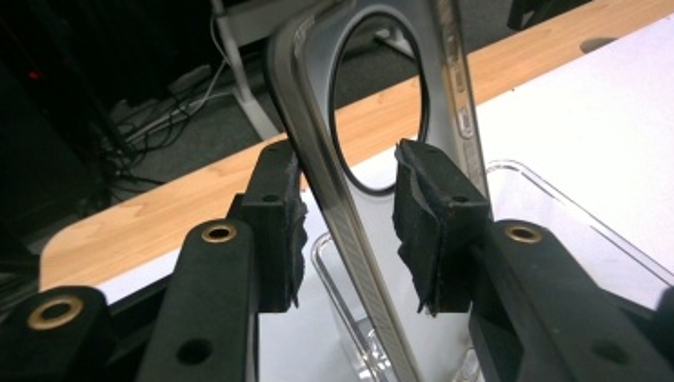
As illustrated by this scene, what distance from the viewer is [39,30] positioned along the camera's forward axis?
98.3cm

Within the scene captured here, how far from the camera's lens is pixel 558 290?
63mm

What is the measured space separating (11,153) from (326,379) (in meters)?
1.256

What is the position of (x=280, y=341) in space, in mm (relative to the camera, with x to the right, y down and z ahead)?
(-30, 79, 207)

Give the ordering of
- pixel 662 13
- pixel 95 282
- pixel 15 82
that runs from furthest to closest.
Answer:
1. pixel 15 82
2. pixel 662 13
3. pixel 95 282

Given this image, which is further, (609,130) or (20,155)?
(20,155)

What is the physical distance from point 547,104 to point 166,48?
1813 millimetres

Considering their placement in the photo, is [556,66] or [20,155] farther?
[20,155]

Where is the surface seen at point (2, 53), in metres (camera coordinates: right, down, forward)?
(-0.853, -0.350, 0.966)

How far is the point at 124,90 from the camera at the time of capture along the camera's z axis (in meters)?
1.748

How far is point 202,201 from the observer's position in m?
0.321

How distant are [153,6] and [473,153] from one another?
184.1 cm

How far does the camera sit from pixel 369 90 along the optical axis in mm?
1611

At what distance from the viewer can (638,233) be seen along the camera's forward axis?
0.228 meters

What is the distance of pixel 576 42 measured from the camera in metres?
0.422

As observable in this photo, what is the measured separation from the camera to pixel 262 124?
59.90 inches

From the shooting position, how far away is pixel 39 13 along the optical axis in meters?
0.961

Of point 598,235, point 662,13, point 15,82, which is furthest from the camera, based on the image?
point 15,82

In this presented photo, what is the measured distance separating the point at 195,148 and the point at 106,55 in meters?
0.597

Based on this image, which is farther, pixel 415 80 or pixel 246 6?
pixel 246 6

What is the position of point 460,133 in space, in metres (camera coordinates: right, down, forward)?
(0.051, -0.024, 0.164)

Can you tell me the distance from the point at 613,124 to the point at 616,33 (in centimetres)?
19.3

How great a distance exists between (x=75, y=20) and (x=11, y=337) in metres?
1.847
